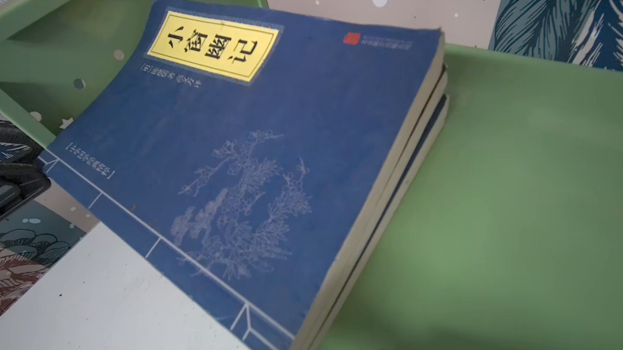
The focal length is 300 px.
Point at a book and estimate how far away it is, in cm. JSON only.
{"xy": [248, 147], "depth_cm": 12.7}
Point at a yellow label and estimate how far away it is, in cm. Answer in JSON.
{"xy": [219, 46], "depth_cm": 15.8}
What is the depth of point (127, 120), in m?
0.16
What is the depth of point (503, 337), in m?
0.10
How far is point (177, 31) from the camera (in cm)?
17.6
